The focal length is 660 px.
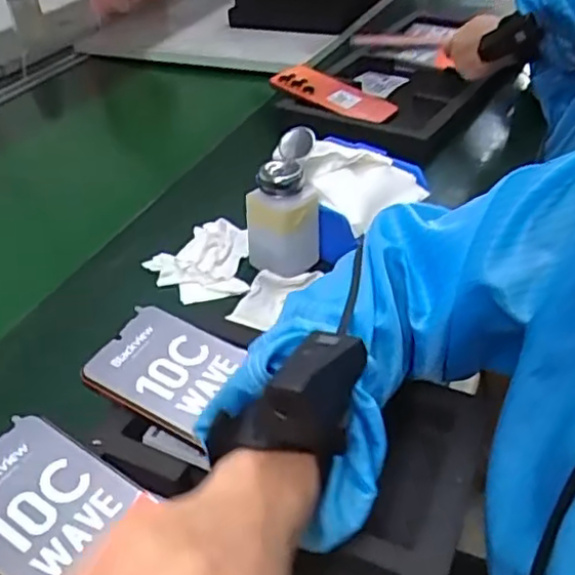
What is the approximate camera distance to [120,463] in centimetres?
38.0

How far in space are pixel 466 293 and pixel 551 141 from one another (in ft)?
1.799

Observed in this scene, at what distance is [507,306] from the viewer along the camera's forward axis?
341mm

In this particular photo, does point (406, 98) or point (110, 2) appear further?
point (110, 2)

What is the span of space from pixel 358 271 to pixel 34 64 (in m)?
0.947

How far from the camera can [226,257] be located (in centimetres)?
62.8

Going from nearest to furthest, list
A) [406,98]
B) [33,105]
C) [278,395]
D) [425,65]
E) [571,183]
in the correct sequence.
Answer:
[278,395], [571,183], [406,98], [425,65], [33,105]

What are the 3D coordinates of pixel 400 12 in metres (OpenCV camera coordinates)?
(0.240, -0.585, 1.404)

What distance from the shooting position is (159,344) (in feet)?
1.439

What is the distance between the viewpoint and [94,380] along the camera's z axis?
413 millimetres

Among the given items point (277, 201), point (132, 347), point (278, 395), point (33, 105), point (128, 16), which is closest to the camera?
point (278, 395)

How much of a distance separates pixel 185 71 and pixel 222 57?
0.081m

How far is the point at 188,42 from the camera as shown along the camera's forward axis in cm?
112.0

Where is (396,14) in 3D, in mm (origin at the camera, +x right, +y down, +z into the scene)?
(229, -574, 1389)

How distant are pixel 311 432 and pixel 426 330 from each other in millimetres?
118

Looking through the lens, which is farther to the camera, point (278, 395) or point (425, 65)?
point (425, 65)

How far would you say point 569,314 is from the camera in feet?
1.030

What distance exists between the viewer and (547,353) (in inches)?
12.94

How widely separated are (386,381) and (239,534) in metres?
0.140

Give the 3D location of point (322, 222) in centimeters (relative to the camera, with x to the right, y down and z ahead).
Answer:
(3.2, -5.8, 59.7)

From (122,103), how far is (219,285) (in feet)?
2.081

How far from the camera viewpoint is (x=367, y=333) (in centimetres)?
36.7

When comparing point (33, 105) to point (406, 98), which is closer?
point (406, 98)
